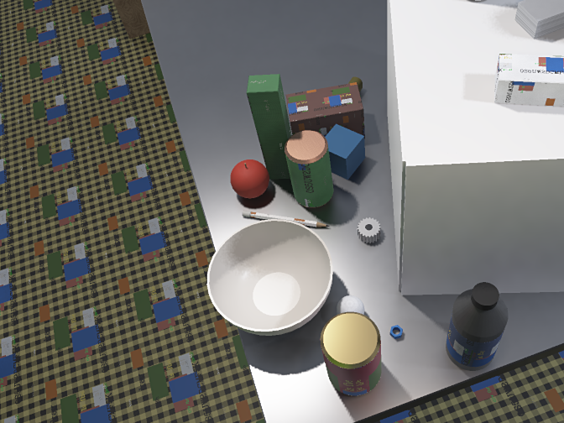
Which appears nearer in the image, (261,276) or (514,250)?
(514,250)

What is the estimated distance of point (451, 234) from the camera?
0.738 meters

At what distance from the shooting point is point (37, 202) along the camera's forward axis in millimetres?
2275

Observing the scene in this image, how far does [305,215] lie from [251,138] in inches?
7.93

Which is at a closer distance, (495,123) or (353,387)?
(495,123)

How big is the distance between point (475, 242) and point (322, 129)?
371mm

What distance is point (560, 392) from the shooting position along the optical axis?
1.616 m

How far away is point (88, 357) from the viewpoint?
74.10 inches

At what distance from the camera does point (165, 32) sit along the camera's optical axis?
1.308 m

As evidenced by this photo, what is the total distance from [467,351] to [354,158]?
0.375m

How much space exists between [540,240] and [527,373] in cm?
107.0

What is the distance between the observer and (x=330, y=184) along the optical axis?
3.158 ft

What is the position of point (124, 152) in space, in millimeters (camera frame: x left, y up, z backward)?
(610, 230, -2359)

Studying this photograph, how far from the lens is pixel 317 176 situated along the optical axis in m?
0.921

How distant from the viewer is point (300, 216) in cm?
98.2

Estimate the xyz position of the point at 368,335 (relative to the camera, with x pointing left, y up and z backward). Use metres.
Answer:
(-0.105, -0.151, -0.734)

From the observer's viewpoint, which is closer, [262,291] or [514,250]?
[514,250]
